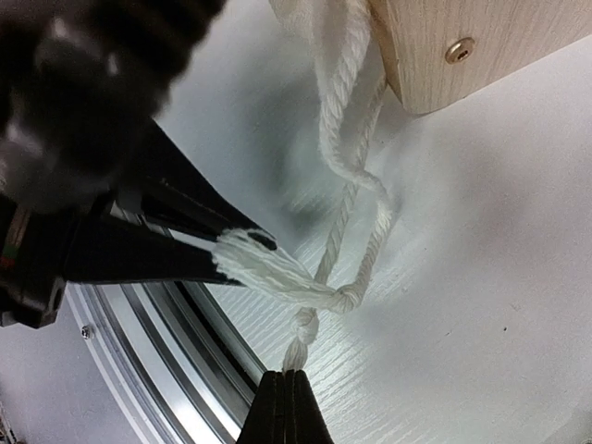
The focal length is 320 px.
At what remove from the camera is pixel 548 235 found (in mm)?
105

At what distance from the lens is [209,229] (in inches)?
4.45

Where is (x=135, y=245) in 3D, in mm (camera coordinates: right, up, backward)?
(-50, -7, -94)

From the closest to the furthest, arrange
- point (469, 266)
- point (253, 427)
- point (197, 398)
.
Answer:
1. point (253, 427)
2. point (469, 266)
3. point (197, 398)

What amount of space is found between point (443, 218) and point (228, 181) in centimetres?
11.4

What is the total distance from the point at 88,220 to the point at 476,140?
15.4 cm

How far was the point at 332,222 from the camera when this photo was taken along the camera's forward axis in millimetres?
146

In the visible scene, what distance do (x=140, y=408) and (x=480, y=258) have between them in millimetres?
219

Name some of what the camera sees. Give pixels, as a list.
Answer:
- knot (344,296)

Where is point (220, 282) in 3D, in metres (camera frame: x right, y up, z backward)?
(-0.026, -0.022, -0.116)

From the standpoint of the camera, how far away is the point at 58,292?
8.1 centimetres

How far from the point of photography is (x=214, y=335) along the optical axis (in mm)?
166

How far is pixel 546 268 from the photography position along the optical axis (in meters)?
0.10

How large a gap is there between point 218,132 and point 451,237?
0.14m

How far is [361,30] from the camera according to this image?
0.07 m

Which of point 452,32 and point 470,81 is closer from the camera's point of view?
point 452,32

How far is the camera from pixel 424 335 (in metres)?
0.12

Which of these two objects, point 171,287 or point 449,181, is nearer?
point 449,181
